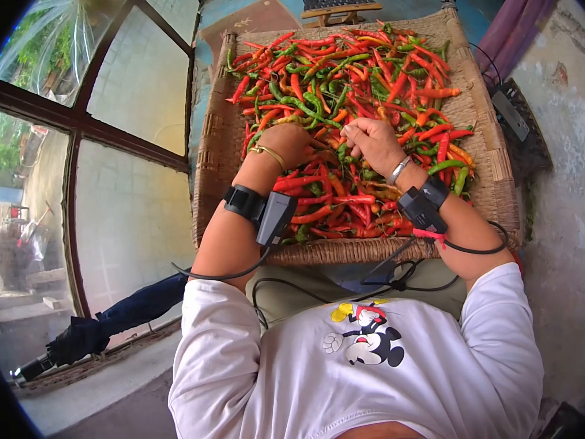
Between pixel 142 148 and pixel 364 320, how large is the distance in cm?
85.7

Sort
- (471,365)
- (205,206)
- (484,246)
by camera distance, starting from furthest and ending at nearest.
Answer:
1. (205,206)
2. (484,246)
3. (471,365)

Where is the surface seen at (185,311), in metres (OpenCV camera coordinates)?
(-0.138, 0.117, 0.247)

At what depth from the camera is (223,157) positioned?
1.355 feet

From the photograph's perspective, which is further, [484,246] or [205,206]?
[205,206]

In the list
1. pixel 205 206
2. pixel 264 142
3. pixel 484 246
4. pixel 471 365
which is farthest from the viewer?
pixel 205 206

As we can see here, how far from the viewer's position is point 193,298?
0.250 m

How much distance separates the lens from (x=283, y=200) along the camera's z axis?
0.273 metres

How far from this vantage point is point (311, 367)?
0.202 metres

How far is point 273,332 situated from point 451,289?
33.2 centimetres

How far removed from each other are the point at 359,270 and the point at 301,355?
544 mm

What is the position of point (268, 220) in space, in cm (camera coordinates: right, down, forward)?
(-2.9, 0.2, 27.7)

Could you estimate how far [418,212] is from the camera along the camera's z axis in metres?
0.229

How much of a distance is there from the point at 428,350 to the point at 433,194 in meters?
0.193

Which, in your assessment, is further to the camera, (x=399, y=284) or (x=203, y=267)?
(x=399, y=284)

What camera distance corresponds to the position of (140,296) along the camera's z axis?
45.8 cm

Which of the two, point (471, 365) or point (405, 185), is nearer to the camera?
point (471, 365)

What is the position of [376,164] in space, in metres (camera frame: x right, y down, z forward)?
(0.114, -0.075, 0.284)

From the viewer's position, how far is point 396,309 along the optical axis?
10.60 inches

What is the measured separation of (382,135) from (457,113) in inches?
10.55

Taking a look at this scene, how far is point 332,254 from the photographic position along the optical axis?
0.317m

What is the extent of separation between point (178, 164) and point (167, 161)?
69 millimetres

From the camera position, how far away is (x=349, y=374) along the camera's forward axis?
18.8cm
